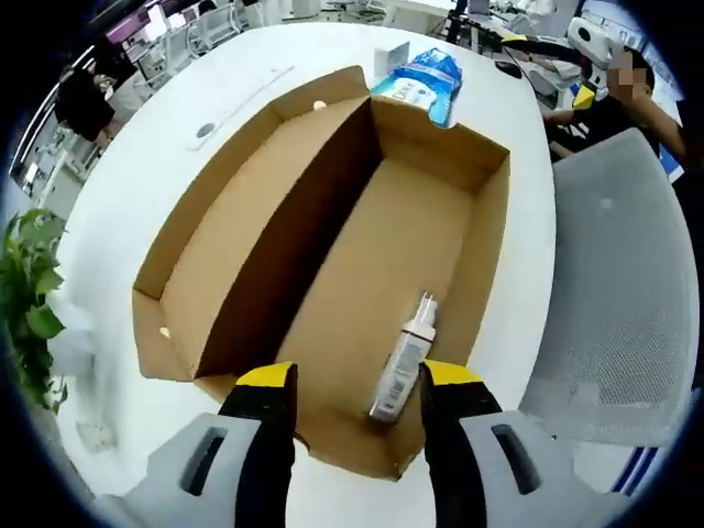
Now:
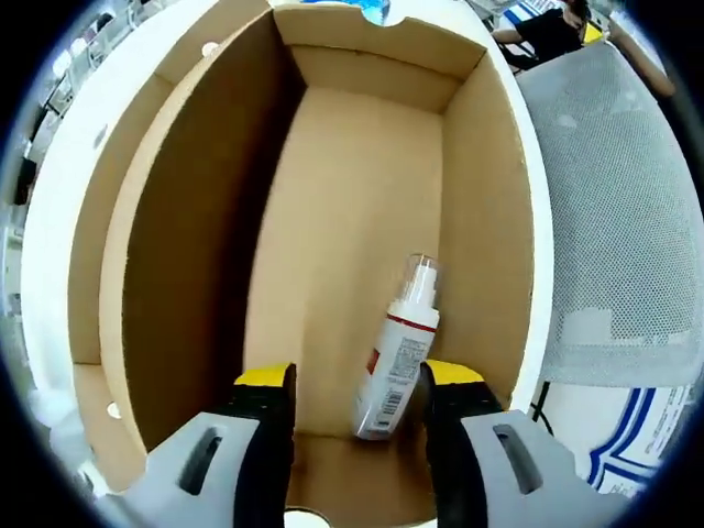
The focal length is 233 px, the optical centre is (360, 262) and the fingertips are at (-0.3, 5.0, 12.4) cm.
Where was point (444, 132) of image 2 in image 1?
[472, 208]
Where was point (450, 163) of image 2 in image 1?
[469, 233]
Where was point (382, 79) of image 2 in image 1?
[436, 162]
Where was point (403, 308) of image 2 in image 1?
[411, 324]
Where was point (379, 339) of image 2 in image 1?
[392, 342]
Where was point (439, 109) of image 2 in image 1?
[473, 191]
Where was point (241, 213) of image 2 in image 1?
[320, 236]
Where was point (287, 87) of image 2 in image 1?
[369, 153]
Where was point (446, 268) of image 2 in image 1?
[447, 305]
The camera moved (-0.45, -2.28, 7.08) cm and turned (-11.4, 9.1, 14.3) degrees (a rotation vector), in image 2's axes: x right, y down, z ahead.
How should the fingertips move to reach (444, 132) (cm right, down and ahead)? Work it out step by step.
In image 1: (472, 208)
Lens distortion: large, but it mostly cancels out here
Without the rotation = (472, 208) rotated by (11.4, -9.1, -14.3) degrees = (414, 138)
Parallax in x = 414 - 444 = -30 px
Pixels from centre = 414 - 360 = 54 px
Depth = (focal length * move right - pixels from centre * move ahead) / parallax = (233 * (-0.45) - 54 * 7.08) / (-30) = (-104.85 - 382.32) / (-30) = -487.17 / (-30) = 16.2 cm
Right of the camera ~ 7.0 cm
Down from the camera ~ -10.7 cm
From the fingertips = (right, down, depth) - fingertips = (7.0, -10.7, 16.2) - (-0.3, 5.0, 12.4) = (7.3, -15.7, 3.8) cm
Between the fingers? no
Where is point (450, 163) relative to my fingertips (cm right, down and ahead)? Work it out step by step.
In image 1: (469, 233)
Lens distortion: large, but it mostly cancels out here
Without the rotation = (469, 233) rotated by (11.4, -9.1, -14.3) degrees = (416, 166)
Parallax in x = 416 - 450 = -34 px
Pixels from centre = 416 - 360 = 56 px
Depth = (focal length * move right - pixels from centre * move ahead) / parallax = (233 * (-0.45) - 56 * 7.08) / (-34) = (-104.85 - 396.48) / (-34) = -501.33 / (-34) = 14.7 cm
Right of the camera ~ 6.4 cm
Down from the camera ~ -7.1 cm
From the fingertips = (right, down, depth) - fingertips = (6.4, -7.1, 14.7) - (-0.3, 5.0, 12.4) = (6.7, -12.1, 2.3) cm
Between the fingers? no
